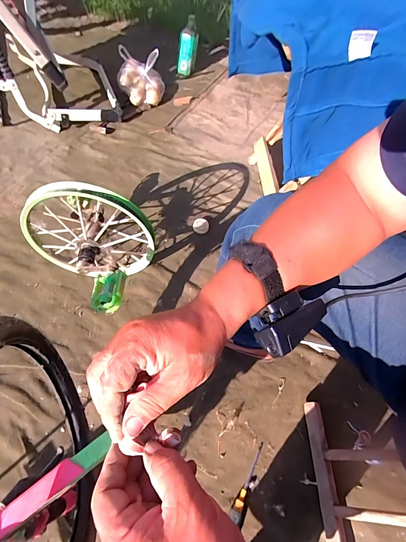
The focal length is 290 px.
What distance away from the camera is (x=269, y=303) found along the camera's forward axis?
273 millimetres

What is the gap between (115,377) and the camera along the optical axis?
0.669ft

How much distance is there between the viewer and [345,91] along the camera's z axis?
61.7 cm

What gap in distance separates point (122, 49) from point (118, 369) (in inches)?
56.65

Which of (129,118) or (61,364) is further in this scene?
(129,118)

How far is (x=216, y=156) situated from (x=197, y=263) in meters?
0.520

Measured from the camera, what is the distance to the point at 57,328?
2.334ft

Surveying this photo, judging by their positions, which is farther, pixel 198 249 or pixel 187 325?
pixel 198 249

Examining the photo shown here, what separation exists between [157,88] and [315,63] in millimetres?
948

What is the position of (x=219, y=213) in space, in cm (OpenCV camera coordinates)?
(4.9, -19.4, 103.2)

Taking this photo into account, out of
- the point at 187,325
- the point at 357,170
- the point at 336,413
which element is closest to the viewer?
the point at 187,325

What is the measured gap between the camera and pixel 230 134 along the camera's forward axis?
1.297 m

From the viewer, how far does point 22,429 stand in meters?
0.572

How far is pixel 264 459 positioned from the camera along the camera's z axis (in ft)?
2.055

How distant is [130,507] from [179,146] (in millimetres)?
1223

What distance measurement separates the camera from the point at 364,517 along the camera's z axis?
1.747ft

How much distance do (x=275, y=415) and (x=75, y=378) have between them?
0.494m

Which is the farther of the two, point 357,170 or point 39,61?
point 39,61

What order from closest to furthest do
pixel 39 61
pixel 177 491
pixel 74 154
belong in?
pixel 177 491, pixel 39 61, pixel 74 154

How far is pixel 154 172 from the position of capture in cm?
110.4

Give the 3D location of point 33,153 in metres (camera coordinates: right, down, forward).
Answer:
(-0.653, -0.441, 1.086)

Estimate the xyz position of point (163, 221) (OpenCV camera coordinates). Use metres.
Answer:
(-0.143, -0.164, 0.997)

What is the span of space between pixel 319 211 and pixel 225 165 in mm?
951
